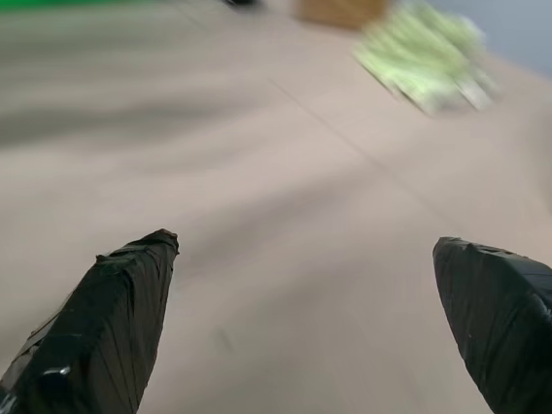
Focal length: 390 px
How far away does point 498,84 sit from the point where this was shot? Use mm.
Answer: That's 527 mm.
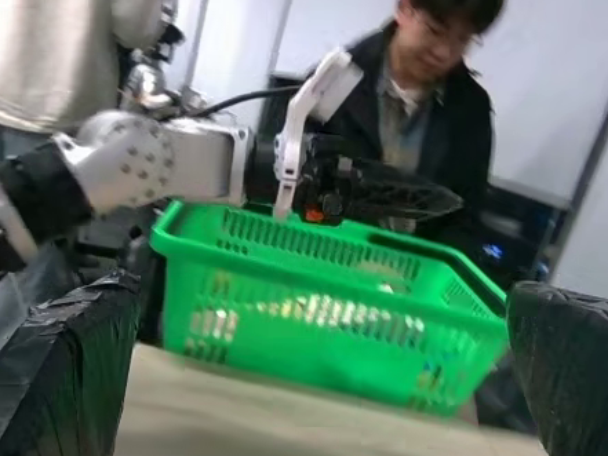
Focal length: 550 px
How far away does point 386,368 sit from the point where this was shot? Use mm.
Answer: That's 576 mm.
